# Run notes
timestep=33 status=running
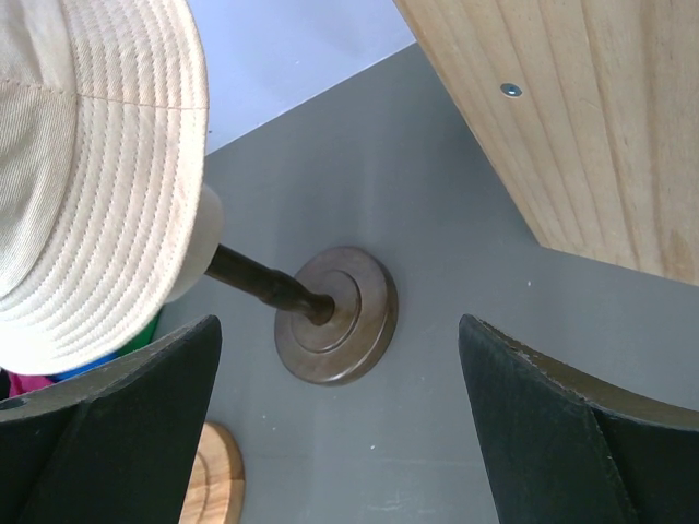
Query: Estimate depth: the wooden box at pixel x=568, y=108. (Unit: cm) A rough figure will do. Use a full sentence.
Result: Judging by eye, the wooden box at pixel x=568, y=108 is 19 centimeters from the camera.
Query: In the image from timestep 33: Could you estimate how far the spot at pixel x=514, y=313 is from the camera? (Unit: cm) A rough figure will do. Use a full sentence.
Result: Relative to the camera, the spot at pixel x=514, y=313 sits at a depth of 37 centimeters.
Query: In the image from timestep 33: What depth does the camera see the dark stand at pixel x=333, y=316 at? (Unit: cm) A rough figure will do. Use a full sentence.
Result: Looking through the camera, the dark stand at pixel x=333, y=316 is about 45 centimeters away.
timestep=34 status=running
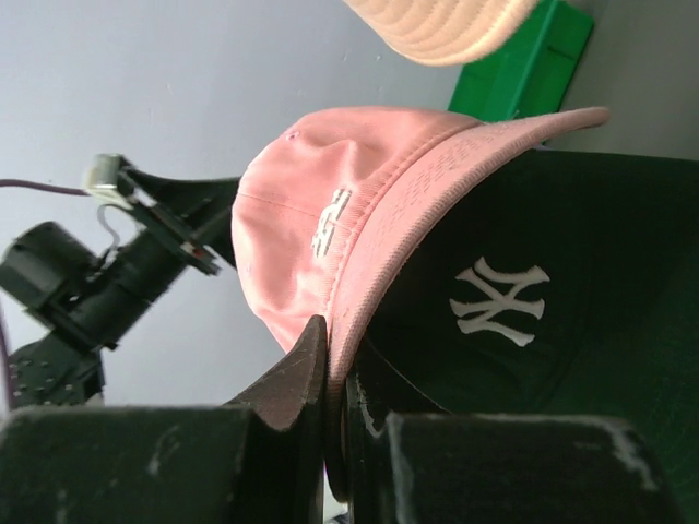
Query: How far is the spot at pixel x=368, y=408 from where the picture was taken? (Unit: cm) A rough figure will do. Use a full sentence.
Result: The z-distance from the camera to the spot at pixel x=368, y=408 is 7 centimeters.
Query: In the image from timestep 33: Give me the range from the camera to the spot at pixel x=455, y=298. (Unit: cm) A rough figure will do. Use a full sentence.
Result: The spot at pixel x=455, y=298 sits 40 centimeters from the camera.
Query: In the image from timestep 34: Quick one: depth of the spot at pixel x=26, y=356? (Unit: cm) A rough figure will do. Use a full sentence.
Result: The camera's distance to the spot at pixel x=26, y=356 comes out to 38 centimeters.
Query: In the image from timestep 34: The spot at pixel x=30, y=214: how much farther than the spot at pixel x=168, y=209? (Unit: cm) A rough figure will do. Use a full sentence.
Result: Along the depth axis, the spot at pixel x=30, y=214 lies beyond the spot at pixel x=168, y=209 by 28 centimeters.
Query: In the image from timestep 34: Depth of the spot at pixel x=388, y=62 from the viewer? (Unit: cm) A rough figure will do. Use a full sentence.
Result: The spot at pixel x=388, y=62 lies at roughly 74 centimeters from the camera.
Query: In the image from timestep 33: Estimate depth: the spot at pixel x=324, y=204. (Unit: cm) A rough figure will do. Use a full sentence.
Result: The spot at pixel x=324, y=204 has a depth from the camera of 56 centimeters.
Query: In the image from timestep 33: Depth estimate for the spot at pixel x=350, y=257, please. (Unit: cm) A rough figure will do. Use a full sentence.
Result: The camera sees the spot at pixel x=350, y=257 at a depth of 47 centimeters.
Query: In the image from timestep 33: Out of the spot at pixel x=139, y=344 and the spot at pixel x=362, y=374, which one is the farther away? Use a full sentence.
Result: Checking the spot at pixel x=139, y=344 against the spot at pixel x=362, y=374, the farther from the camera turns out to be the spot at pixel x=139, y=344.
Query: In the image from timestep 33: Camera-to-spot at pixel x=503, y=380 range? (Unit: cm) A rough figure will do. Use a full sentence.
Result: The spot at pixel x=503, y=380 lies at roughly 11 centimeters from the camera.
